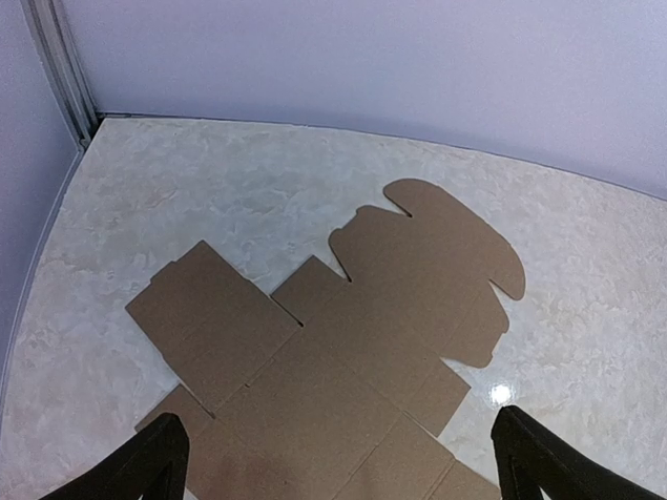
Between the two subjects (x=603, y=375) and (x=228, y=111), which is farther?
(x=228, y=111)

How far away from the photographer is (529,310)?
0.35 meters

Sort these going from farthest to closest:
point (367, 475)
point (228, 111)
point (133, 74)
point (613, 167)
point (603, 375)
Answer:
point (613, 167) → point (228, 111) → point (133, 74) → point (603, 375) → point (367, 475)

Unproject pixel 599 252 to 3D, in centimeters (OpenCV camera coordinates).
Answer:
(35.2, 0.3, 40.5)

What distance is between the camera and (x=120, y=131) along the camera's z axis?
0.39 metres

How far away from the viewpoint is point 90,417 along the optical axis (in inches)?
9.36

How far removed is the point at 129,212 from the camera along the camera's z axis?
334 mm

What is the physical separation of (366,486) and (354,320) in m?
0.14

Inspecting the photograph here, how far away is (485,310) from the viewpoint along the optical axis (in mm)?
339

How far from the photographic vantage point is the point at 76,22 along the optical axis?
279 millimetres

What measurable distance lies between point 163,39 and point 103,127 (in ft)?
0.47

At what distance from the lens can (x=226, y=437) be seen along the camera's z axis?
252 millimetres

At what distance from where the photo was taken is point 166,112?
0.41 metres

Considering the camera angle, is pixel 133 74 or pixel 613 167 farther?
pixel 613 167

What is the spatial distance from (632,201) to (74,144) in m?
0.85

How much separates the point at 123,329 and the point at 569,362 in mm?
434

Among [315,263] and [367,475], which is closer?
[367,475]

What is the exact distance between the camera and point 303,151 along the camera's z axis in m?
0.40

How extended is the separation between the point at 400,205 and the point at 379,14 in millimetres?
199

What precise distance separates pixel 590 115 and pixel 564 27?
153 millimetres

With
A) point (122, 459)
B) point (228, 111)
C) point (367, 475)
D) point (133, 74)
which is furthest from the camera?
point (228, 111)

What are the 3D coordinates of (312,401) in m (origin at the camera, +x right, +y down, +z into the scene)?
(-0.017, 0.120, 0.277)

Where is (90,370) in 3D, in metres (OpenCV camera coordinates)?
(-0.206, 0.102, 0.257)
